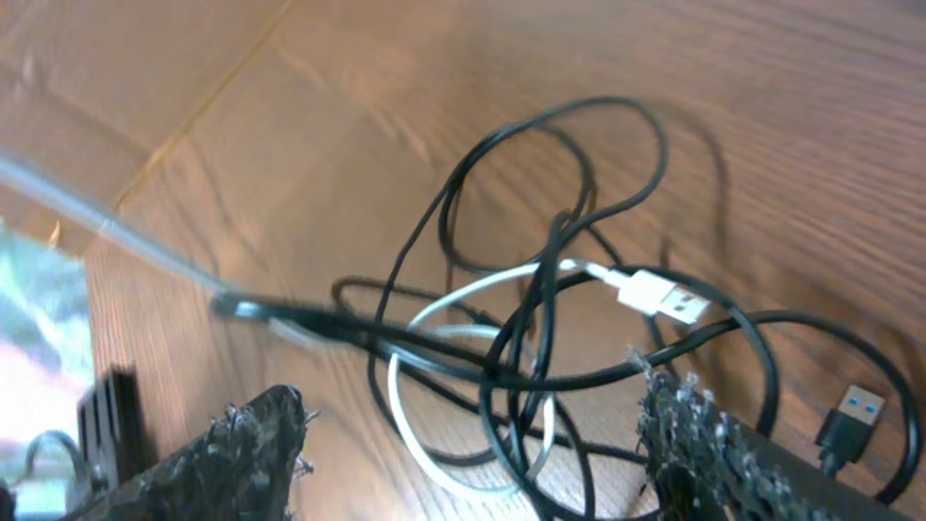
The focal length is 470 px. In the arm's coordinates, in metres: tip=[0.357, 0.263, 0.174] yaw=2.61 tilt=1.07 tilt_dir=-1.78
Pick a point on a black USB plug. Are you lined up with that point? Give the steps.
Black USB plug: pixel (847, 429)
Where the gripper would land if lowered vertically: (644, 500)
Error right in the image ≈ 0.089 m
Error up in the image ≈ 0.024 m
Image right, in the arm's axes = (cos(yaw), sin(yaw)) = (cos(2.61), sin(2.61)) = (-0.862, 0.507)
Image up, in the arm's axes = (-sin(yaw), cos(yaw)) = (-0.507, -0.862)
Move = error right × image right + error up × image up = 0.089 × (-0.862, 0.507) + 0.024 × (-0.507, -0.862) = (-0.089, 0.024) m
Goal = tip + move = (0.357, 0.263) + (-0.089, 0.024) = (0.268, 0.287) m
Distance to move = √((-0.089)² + 0.024²) = 0.092 m
Lined up (within 0.02 m)? 0.092 ≥ 0.02, so no
